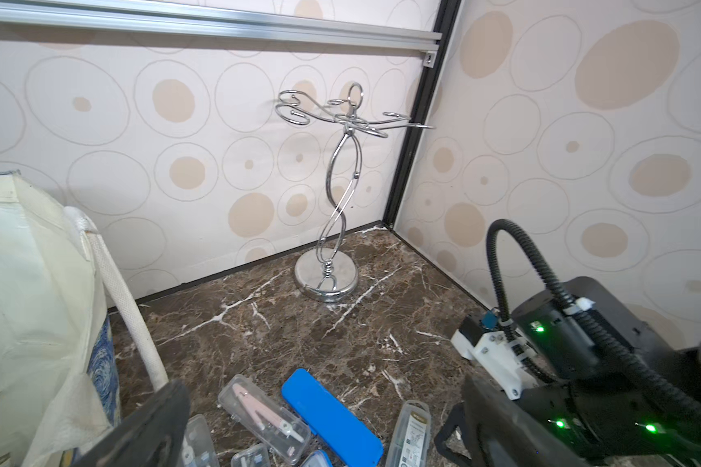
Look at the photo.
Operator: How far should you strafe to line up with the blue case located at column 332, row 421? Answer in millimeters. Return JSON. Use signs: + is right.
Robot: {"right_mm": 11}
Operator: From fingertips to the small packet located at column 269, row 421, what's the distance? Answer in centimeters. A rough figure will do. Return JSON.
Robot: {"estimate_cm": 35}
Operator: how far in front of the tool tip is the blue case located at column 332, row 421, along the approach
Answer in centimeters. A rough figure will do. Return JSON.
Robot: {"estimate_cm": 17}
